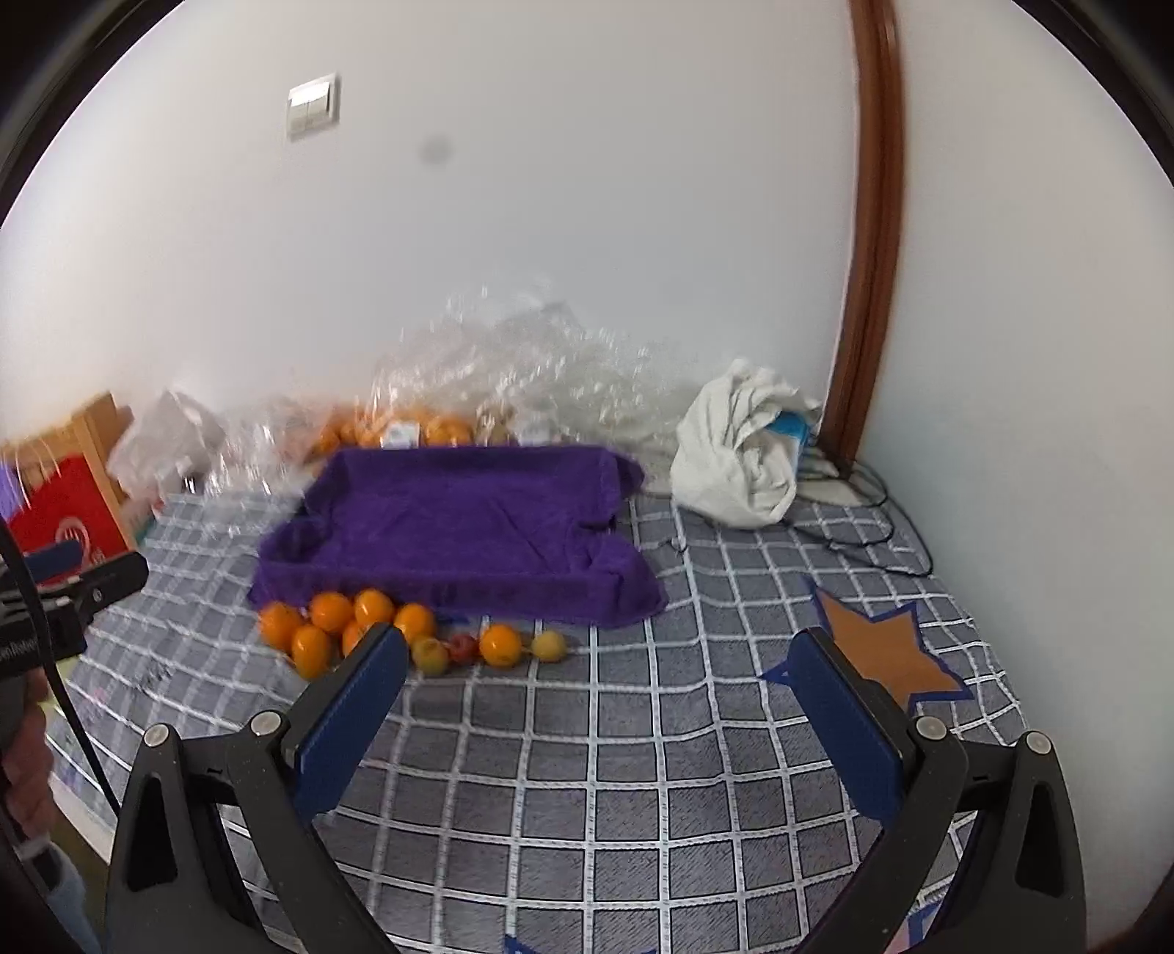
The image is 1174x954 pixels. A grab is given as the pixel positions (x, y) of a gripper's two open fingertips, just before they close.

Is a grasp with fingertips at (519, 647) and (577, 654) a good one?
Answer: No

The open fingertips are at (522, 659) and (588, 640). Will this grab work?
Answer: No

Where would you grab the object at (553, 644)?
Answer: [[547, 678], [550, 625]]

